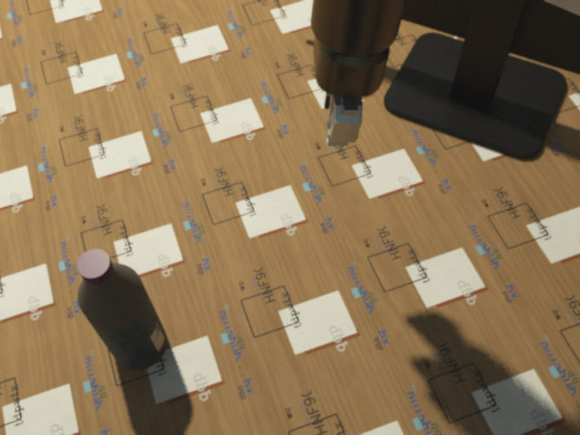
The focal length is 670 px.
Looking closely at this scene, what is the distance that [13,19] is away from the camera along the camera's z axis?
1066 millimetres

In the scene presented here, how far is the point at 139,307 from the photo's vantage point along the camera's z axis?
2.139ft

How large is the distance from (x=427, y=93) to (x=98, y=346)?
0.55 metres

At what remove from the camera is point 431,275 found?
808 millimetres

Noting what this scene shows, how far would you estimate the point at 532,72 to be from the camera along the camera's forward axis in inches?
37.87

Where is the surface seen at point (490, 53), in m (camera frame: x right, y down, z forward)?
(0.250, -0.204, 0.848)

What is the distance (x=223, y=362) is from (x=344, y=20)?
0.42m

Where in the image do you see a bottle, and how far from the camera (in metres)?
(120, 311), 0.633 metres

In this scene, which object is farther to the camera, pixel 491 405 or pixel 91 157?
pixel 91 157

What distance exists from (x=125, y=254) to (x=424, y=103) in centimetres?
45.4

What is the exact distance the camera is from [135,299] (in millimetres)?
643

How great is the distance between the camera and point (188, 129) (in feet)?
3.07

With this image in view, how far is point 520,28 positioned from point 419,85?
16.4cm

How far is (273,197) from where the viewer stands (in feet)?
2.86

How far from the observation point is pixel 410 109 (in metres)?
0.93

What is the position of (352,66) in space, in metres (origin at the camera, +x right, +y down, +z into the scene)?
(0.048, -0.116, 0.518)

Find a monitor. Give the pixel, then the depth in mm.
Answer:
(522, 81), 953 mm
